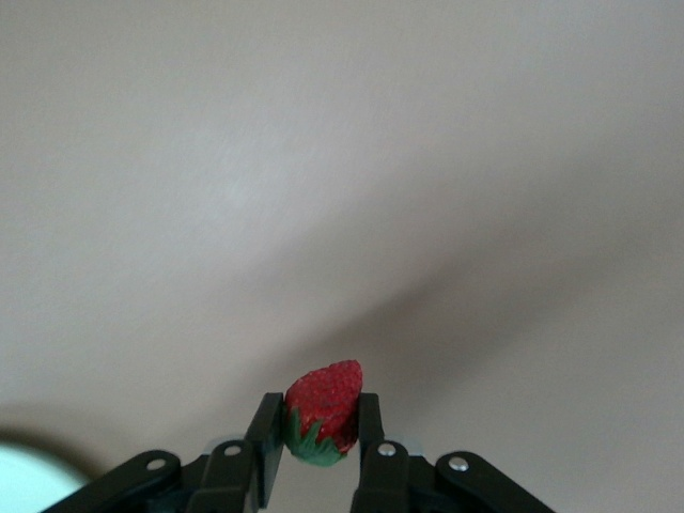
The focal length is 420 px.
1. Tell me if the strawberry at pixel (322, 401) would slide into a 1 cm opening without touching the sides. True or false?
false
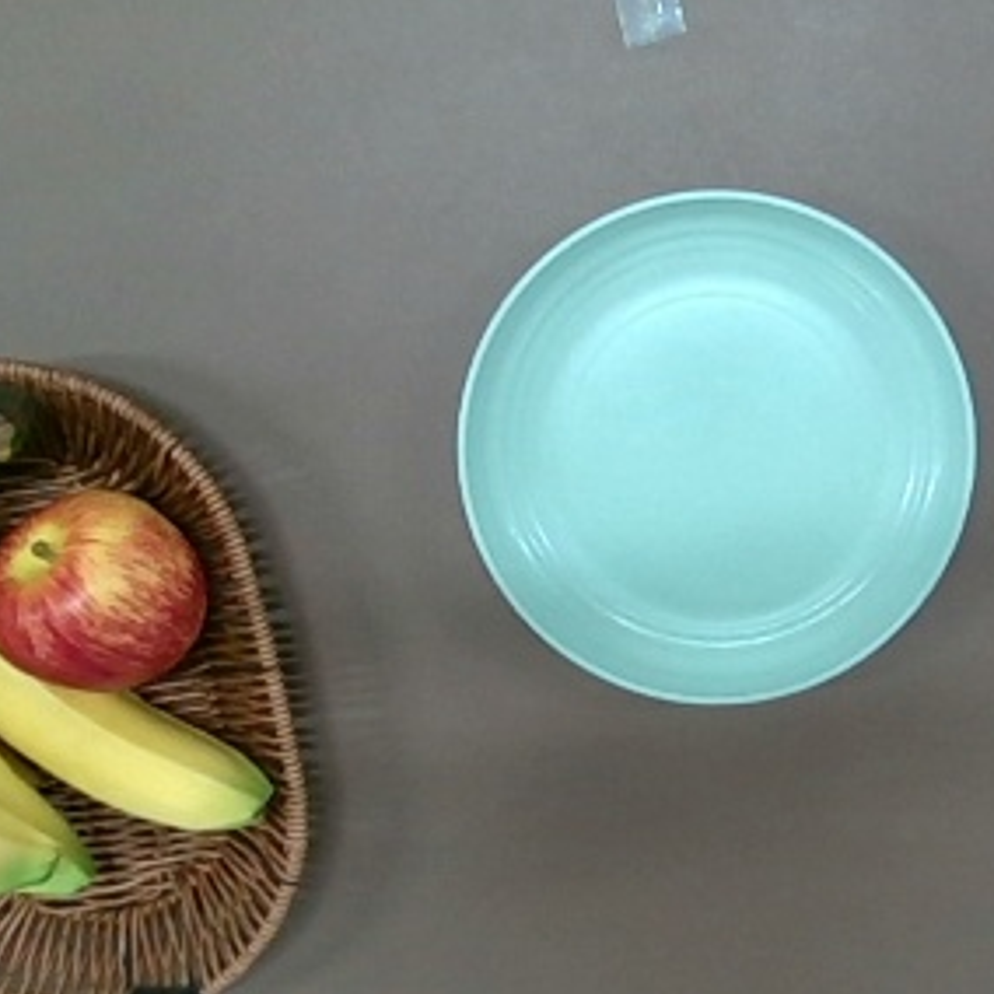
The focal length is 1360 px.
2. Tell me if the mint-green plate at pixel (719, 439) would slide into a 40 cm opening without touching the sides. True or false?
true
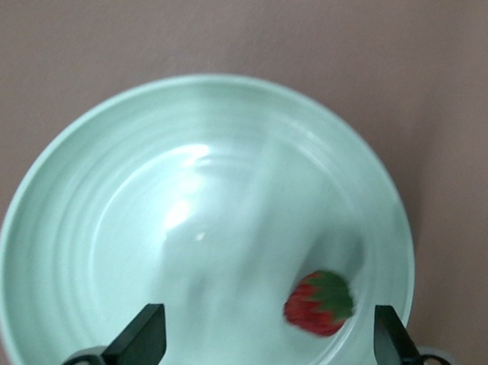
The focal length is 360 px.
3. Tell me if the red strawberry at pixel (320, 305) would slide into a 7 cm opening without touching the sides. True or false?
true
